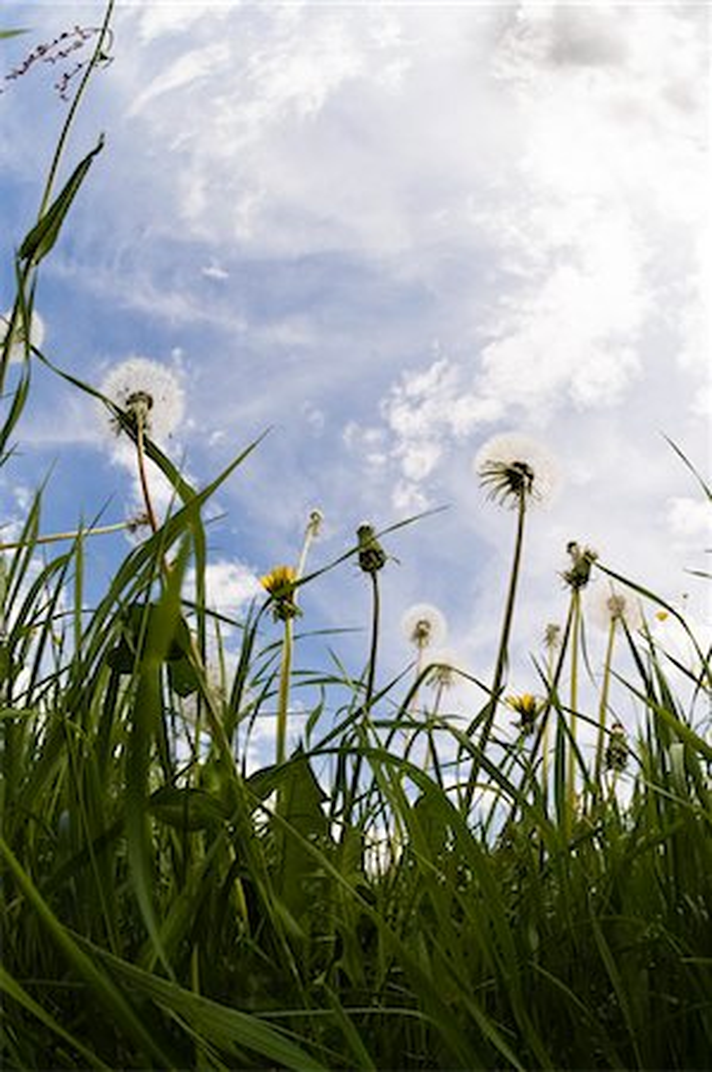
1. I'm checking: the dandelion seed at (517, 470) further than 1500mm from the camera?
no
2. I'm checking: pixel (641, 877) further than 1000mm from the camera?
no
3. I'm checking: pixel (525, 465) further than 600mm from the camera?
yes
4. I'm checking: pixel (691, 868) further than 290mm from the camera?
yes
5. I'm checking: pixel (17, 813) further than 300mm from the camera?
yes
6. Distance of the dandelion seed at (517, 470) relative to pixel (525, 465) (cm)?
0.4
